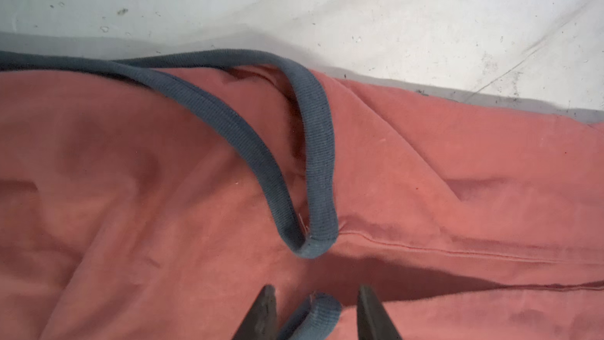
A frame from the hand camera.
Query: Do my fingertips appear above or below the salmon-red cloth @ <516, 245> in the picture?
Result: The fingertips appear below the salmon-red cloth @ <516, 245> in the picture.
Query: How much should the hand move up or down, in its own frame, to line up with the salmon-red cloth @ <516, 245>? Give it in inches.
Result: The gripper should go 2.5 inches down.
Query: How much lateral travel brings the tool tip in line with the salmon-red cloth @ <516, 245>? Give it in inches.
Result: Maybe 6.0 inches to the right.
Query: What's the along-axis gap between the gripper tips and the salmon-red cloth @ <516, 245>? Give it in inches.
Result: Approximately 3.5 inches.
